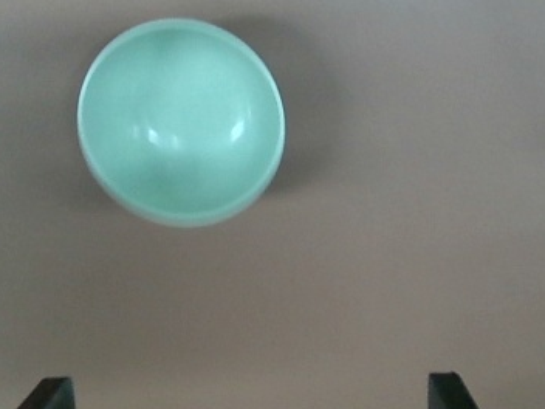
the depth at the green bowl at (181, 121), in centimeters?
43.4 centimeters
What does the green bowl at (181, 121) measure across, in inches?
5.5 inches
